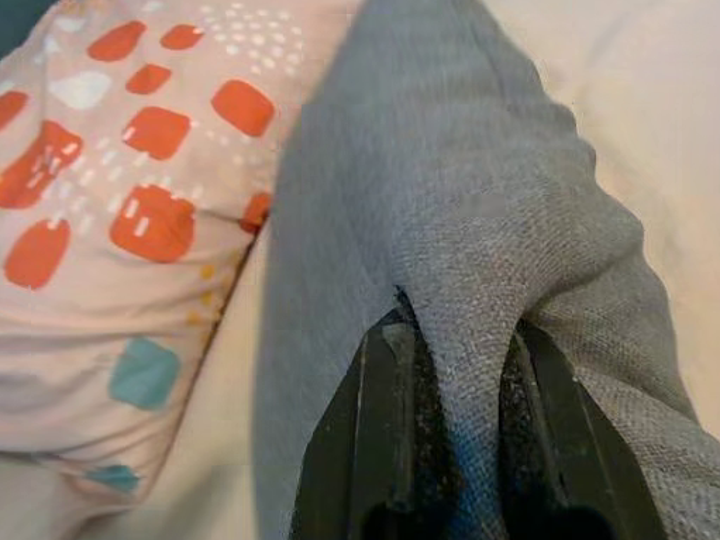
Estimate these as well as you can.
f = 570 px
* **the surface at (x=88, y=440) observed depth:** 41.6 cm.
* **depth at the surface at (x=519, y=150):** 12.9 cm.
* **farther from camera (the surface at (x=75, y=157) vs the surface at (x=693, y=103)):** The surface at (x=75, y=157).
* **distance between the surface at (x=702, y=471) and the surface at (x=83, y=310):** 42.6 cm.
